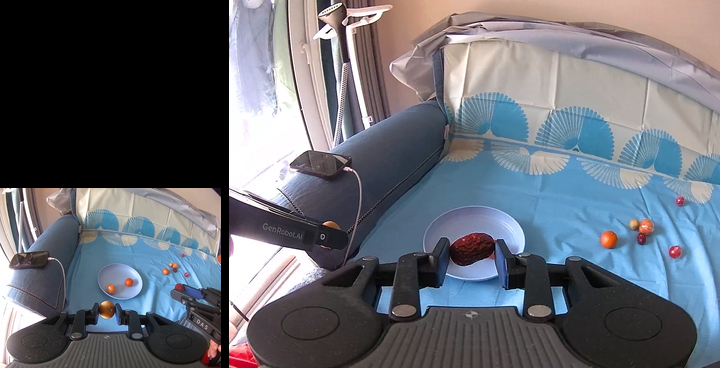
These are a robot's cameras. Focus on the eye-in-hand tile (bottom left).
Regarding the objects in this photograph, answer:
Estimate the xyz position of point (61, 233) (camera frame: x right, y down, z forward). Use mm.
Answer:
(-233, -235, 438)

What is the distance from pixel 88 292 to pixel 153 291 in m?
0.283

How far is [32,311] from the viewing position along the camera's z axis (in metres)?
0.221

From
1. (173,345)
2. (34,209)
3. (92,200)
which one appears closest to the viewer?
(173,345)

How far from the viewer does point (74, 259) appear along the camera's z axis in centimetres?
52.5

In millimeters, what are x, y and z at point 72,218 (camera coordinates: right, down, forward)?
(-241, -420, 583)

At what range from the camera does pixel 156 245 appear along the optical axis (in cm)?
69.4

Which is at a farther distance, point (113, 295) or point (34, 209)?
point (34, 209)

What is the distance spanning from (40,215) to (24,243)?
0.352m

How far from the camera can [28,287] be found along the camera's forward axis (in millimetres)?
228

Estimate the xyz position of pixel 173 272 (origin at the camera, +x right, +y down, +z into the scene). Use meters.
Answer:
(0.402, -0.052, 0.535)

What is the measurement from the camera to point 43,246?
1.097 ft

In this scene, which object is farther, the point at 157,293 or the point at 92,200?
the point at 92,200

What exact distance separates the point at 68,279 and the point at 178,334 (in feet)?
1.431

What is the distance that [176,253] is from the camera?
668 mm

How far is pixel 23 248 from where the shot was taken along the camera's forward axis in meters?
0.609

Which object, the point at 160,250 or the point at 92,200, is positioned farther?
the point at 160,250

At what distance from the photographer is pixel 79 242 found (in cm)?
64.6

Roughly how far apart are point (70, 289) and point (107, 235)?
50.0cm

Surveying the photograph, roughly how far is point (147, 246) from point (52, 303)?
674 mm

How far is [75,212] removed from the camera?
23.12 inches

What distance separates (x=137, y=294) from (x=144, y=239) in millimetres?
514

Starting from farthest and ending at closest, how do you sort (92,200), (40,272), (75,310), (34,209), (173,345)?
(34,209) → (92,200) → (75,310) → (40,272) → (173,345)
